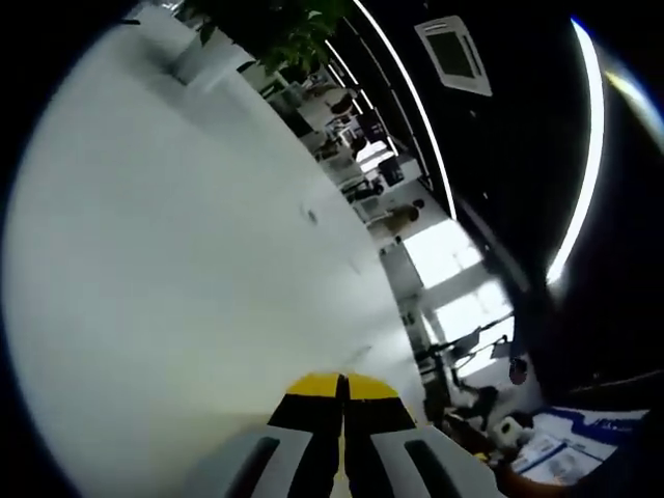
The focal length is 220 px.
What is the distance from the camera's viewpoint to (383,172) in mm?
3450

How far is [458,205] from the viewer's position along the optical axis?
4.72m

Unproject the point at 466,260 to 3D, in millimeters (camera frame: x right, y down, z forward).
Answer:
(2950, -252, 4682)

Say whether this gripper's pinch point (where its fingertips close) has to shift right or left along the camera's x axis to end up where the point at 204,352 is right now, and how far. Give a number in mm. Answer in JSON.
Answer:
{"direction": "left", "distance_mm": 109}

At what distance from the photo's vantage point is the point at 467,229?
4977 mm

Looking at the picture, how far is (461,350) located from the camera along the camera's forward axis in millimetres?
970

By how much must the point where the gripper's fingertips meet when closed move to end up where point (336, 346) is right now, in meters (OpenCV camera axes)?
(-0.008, 0.070, 0.219)

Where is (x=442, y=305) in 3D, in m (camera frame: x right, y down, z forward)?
(2.245, 0.770, 4.580)

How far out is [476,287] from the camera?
14.224ft

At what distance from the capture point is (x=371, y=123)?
2.71 metres

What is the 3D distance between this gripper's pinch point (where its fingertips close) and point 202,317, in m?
0.12

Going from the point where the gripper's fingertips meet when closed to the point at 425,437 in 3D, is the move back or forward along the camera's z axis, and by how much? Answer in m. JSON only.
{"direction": "back", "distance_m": 0.072}

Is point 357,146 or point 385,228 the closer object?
point 357,146

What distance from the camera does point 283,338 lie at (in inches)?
9.48

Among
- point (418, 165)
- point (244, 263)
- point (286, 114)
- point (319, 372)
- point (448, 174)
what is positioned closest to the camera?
point (244, 263)

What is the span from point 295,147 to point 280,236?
0.55 meters

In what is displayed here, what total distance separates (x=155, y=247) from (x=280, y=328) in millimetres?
165

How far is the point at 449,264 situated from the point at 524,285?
6.657 ft

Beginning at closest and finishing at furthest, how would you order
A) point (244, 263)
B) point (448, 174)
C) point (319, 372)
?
point (244, 263)
point (319, 372)
point (448, 174)

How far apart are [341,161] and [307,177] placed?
6.724 ft

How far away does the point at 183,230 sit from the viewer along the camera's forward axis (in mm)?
169

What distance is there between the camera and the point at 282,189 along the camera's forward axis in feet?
1.43

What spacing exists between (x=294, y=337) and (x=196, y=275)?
141 mm

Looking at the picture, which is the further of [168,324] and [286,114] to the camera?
[286,114]

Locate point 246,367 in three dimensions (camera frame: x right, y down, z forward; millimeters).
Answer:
(-88, 88, 173)

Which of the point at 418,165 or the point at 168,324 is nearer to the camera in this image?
the point at 168,324

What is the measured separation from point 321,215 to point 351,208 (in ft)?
1.94
